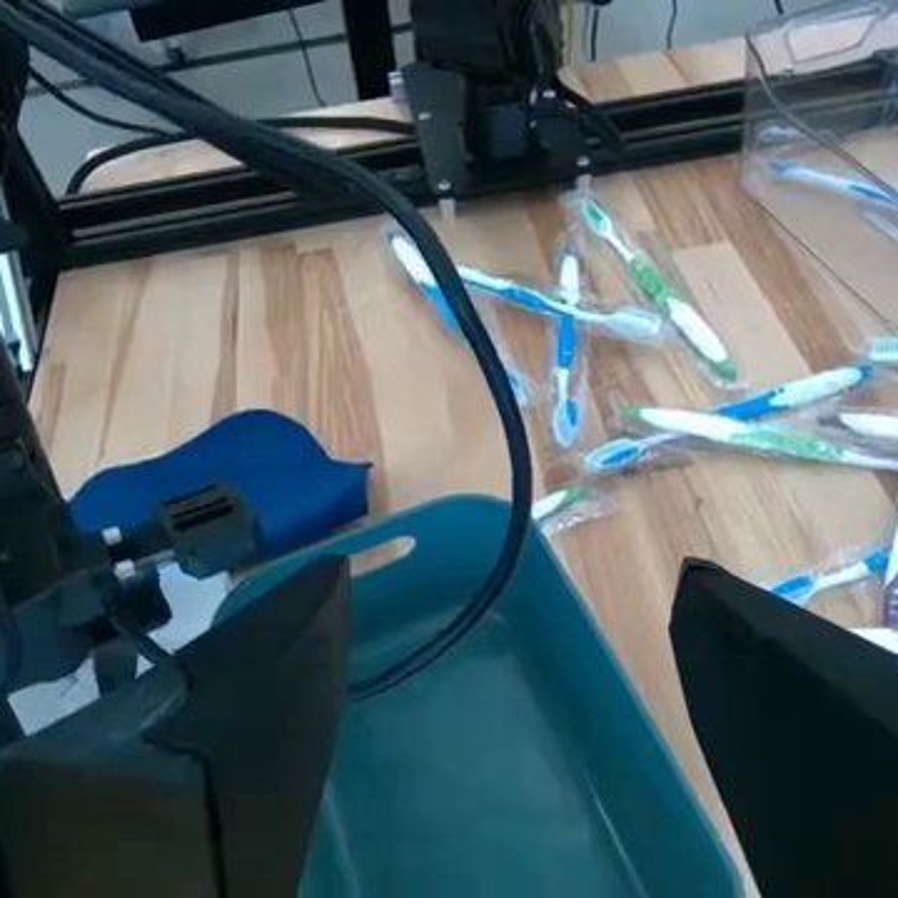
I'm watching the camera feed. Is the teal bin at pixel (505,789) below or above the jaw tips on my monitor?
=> below
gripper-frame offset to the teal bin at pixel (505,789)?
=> right: 0.7 in, then down: 8.1 in, then forward: 7.2 in
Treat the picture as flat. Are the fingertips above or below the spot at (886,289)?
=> below
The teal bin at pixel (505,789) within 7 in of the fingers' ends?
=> no
